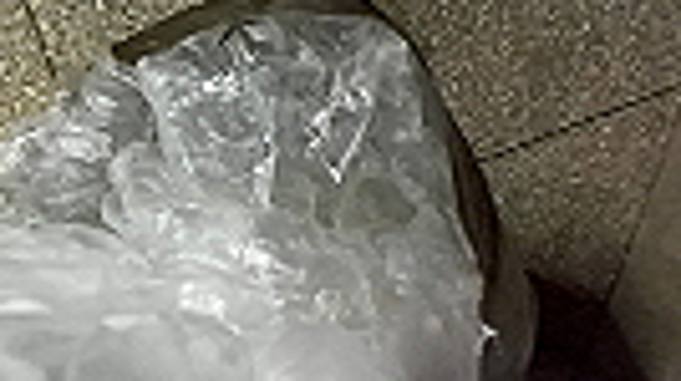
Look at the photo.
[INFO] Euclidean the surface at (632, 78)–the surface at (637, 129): 0.099 m.
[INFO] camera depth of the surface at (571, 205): 0.879 m.
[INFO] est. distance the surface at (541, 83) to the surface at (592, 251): 0.329 m.
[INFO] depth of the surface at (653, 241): 0.920 m.
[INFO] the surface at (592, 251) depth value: 0.885 m.
